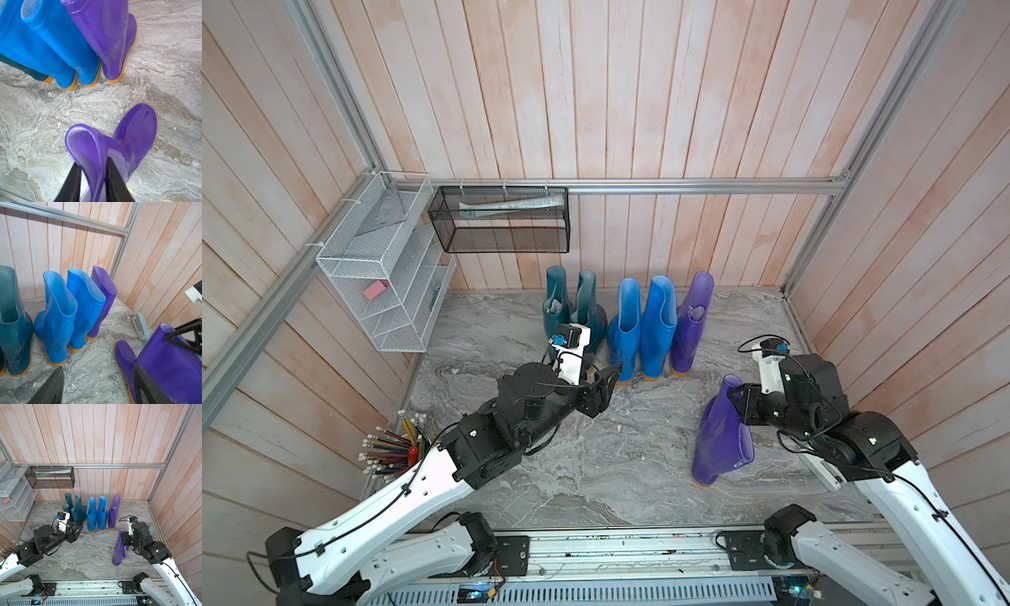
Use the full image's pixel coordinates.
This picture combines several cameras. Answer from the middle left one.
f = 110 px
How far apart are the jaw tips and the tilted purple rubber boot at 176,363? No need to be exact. 26 cm
